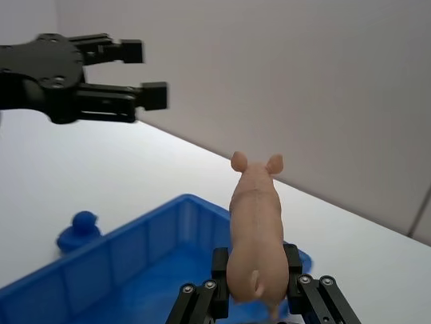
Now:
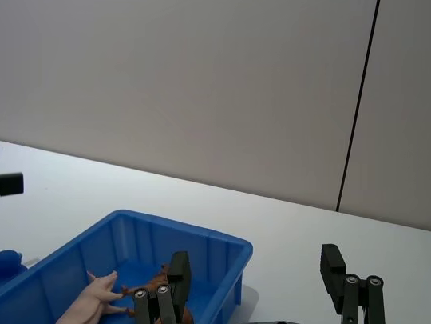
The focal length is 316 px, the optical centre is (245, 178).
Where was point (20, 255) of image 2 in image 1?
[95, 218]
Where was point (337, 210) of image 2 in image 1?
[409, 235]
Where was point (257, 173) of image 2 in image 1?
[328, 178]
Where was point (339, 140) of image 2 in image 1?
[429, 161]
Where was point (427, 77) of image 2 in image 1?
out of view
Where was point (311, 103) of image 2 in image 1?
[404, 115]
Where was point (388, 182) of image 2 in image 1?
out of view
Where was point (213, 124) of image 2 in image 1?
[292, 120]
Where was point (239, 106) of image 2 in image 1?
[323, 107]
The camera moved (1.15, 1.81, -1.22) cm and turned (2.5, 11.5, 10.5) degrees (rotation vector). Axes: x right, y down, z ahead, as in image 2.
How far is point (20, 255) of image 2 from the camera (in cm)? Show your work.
In image 1: (95, 218)
Lens distortion: small
With the camera's turn undone = (95, 218) rotated by (-2.5, -11.5, -10.5) degrees = (19, 275)
Shift in y = 275 - 255 = 20 px
Pixels from centre = 275 - 178 = 97 px
Depth = (focal length * move down - pixels from centre * move ahead) / shift = (316 * 1.81 - 97 * (-1.22)) / 20 = (571.96 - (-118.34)) / 20 = 690.3 / 20 = 34.5 cm
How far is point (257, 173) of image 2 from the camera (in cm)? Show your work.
In image 1: (328, 178)
Lens distortion: small
With the camera's turn undone = (328, 178) rotated by (-2.5, -11.5, -10.5) degrees = (263, 183)
Shift in y = 183 - 173 = 10 px
Pixels from centre = 183 - 178 = 5 px
Depth = (focal length * move down - pixels from centre * move ahead) / shift = (316 * 1.81 - 5 * (-1.22)) / 10 = (571.96 - (-6.1)) / 10 = 578.06 / 10 = 57.8 cm
